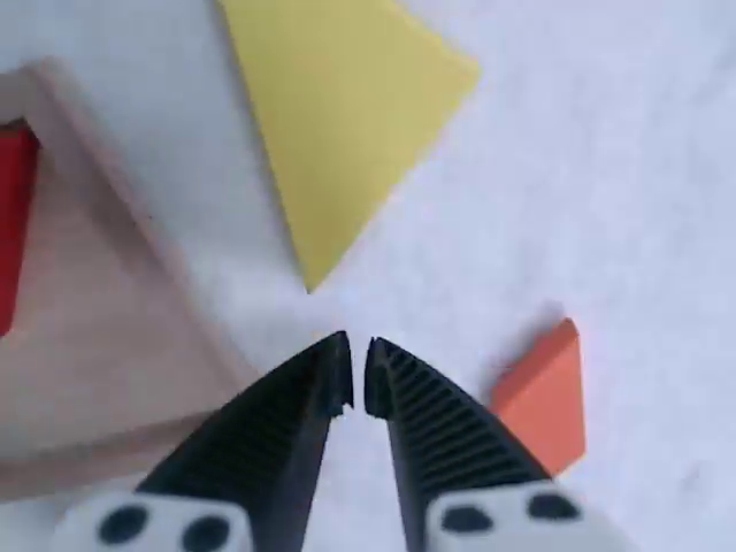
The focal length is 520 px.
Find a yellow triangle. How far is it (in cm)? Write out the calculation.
Pixel: (339, 109)
Endpoints: (264, 145), (479, 79)
Span in the image = √((479 − 264)² + (145 − 79)²) = 225 px
Actual span ≈ 5.5 cm
Distance = focal length × actual span ÷ span in the image = 520 × 5.5 ÷ 225 = 12.7 cm
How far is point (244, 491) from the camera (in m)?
0.084
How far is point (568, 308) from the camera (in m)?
0.154
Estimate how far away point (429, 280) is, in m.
0.152
